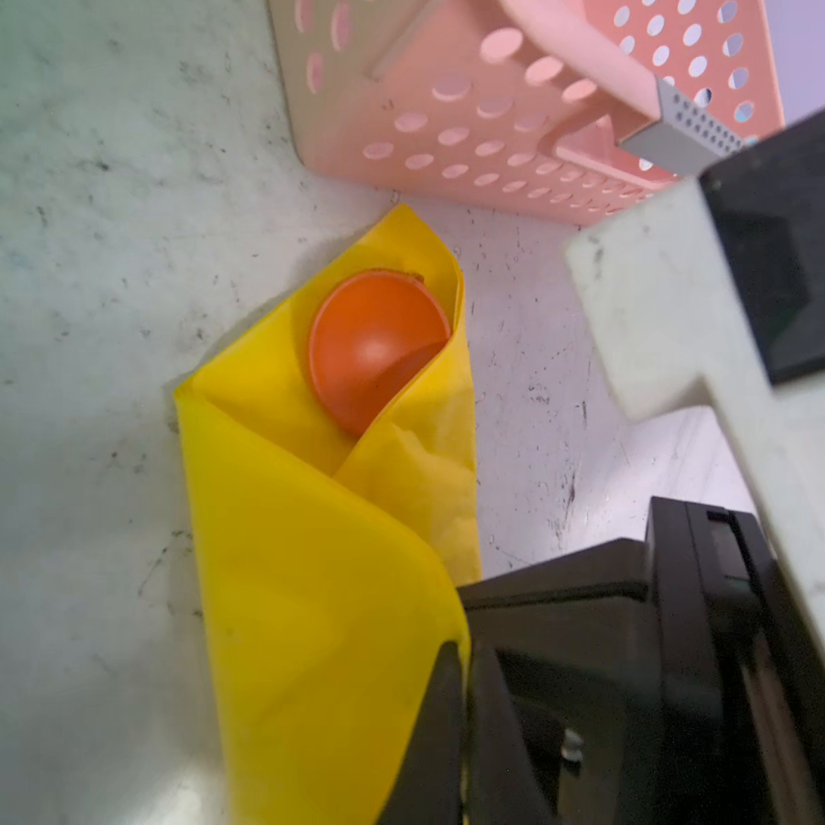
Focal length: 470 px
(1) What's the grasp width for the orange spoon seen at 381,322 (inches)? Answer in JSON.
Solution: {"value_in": 1.6}
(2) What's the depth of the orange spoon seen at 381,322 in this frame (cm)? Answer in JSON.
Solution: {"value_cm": 13.2}
